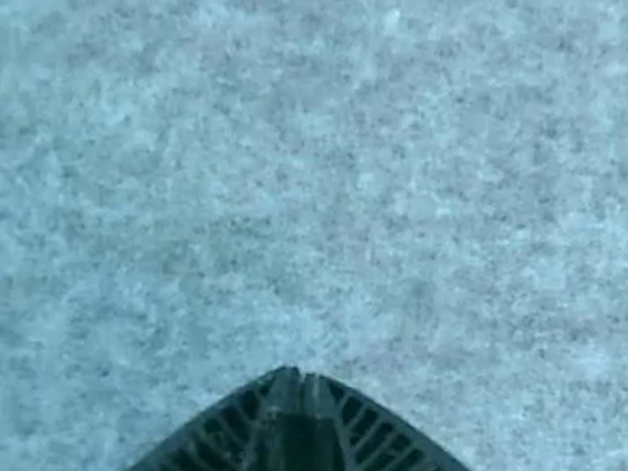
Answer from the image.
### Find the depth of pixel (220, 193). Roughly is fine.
13 centimeters

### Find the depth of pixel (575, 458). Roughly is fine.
13 centimeters

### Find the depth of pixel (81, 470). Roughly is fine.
12 centimeters

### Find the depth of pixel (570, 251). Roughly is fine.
14 centimeters

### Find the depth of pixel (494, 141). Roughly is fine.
14 centimeters

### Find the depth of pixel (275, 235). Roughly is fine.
13 centimeters

